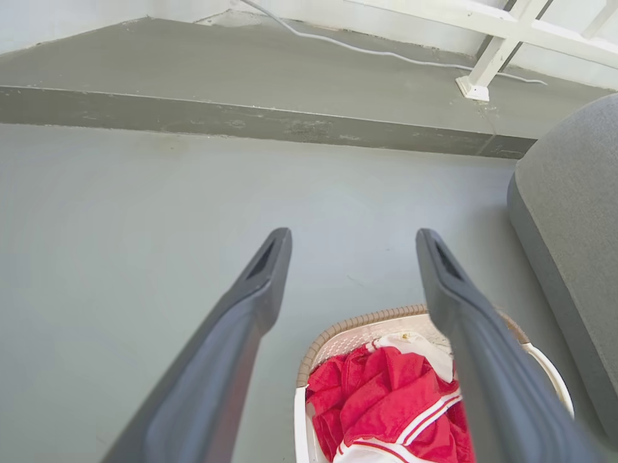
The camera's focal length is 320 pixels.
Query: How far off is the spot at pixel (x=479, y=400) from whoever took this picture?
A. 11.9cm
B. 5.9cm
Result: B.
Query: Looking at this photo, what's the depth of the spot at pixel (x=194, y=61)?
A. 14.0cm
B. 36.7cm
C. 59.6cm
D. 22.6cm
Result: C.
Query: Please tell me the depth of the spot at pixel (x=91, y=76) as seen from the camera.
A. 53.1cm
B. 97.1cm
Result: A.
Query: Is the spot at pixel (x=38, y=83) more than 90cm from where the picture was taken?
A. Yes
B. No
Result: B.
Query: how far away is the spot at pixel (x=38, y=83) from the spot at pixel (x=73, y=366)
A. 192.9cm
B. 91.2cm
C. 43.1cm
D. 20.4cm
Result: C.
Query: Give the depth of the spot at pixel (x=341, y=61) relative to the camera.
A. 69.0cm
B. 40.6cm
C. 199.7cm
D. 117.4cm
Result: A.
